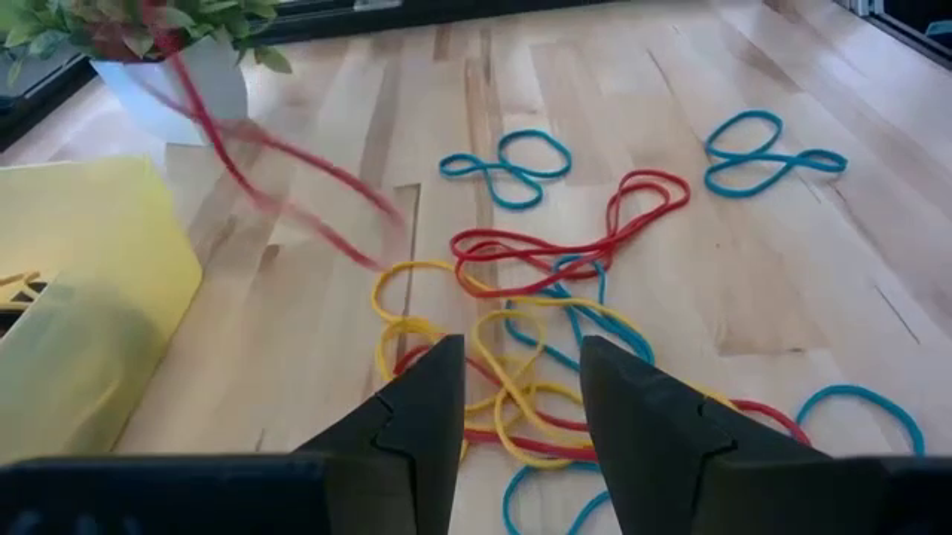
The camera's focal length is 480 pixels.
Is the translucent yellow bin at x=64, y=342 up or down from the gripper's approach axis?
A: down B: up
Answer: A
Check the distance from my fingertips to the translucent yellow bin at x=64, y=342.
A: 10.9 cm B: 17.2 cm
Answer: B
